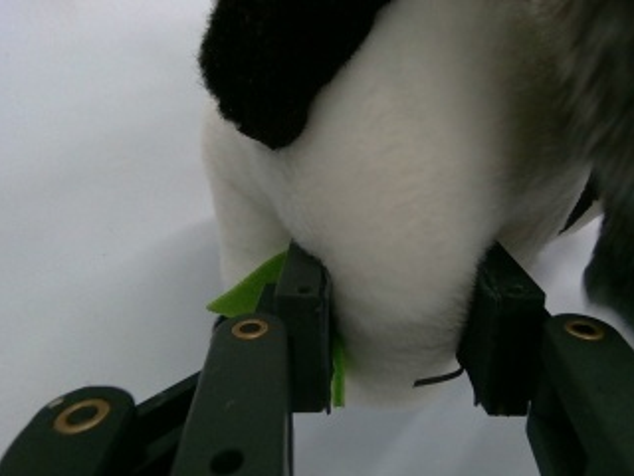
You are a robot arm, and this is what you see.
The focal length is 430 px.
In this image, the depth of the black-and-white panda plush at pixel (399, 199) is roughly 8 cm.
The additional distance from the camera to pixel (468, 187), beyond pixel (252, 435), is 3 cm.
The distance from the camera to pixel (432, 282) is 8 cm.
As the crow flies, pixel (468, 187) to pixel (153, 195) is 15 cm.
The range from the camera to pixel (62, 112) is 20 cm.
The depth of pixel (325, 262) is 9 cm.
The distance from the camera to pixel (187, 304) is 17 cm.
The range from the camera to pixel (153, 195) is 19 cm.
